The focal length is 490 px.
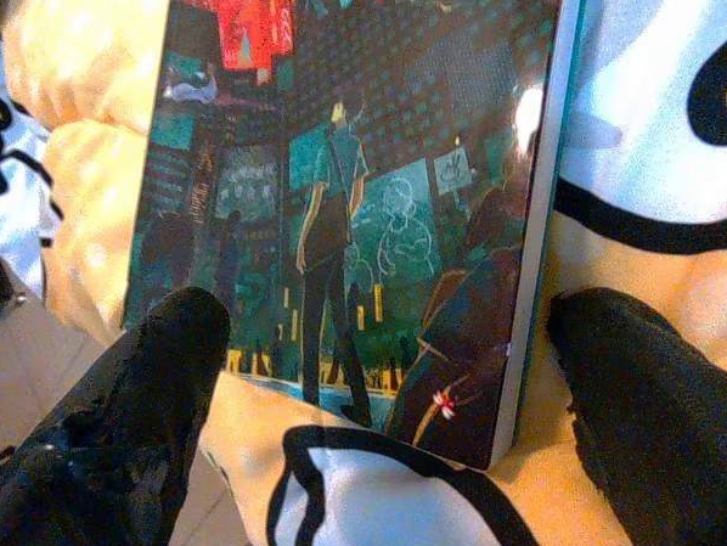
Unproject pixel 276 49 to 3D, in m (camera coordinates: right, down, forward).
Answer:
(-0.026, -0.066, 0.146)

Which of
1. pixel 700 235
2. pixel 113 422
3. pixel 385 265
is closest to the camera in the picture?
pixel 113 422

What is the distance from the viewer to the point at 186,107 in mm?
173

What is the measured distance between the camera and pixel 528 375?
0.321 feet

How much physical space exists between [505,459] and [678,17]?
0.090 meters

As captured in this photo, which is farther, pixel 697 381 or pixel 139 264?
pixel 139 264

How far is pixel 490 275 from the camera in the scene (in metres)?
0.097

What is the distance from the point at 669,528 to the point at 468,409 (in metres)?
0.040

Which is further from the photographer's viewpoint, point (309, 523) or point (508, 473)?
point (309, 523)

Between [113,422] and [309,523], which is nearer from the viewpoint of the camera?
[113,422]

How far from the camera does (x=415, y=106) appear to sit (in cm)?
11.0

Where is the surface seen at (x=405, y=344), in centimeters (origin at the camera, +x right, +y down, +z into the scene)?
(0.9, 1.6, 11.0)

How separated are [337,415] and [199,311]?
0.050m

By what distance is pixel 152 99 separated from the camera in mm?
192

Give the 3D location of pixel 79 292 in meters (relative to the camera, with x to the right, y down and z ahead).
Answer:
(-0.131, 0.009, 0.226)

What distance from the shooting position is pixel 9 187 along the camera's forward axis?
0.999 feet

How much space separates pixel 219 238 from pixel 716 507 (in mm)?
137

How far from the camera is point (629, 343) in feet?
0.255

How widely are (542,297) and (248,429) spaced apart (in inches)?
3.59

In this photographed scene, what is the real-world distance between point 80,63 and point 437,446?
23.1cm

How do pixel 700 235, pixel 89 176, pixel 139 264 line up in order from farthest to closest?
1. pixel 89 176
2. pixel 139 264
3. pixel 700 235

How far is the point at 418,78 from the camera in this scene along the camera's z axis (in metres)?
0.110

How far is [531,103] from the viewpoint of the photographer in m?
0.092
